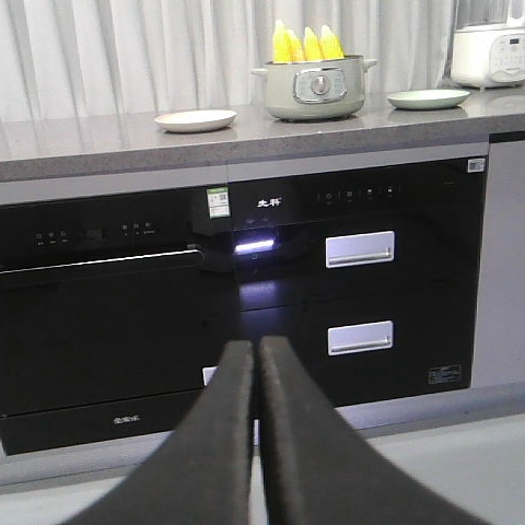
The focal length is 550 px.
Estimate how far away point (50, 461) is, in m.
1.36
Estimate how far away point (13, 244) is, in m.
1.14
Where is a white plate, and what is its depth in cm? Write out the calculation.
Position in the image: (173, 120)
Endpoints: (159, 124), (233, 118)
Apparent span = √((233 − 159)² + (124 − 118)²) = 74 px
Physical span ≈ 16.9 cm
Depth = focal length × physical span / apparent span = 550 × 16.9 / 74 = 125.6 cm
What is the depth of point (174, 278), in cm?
121.7
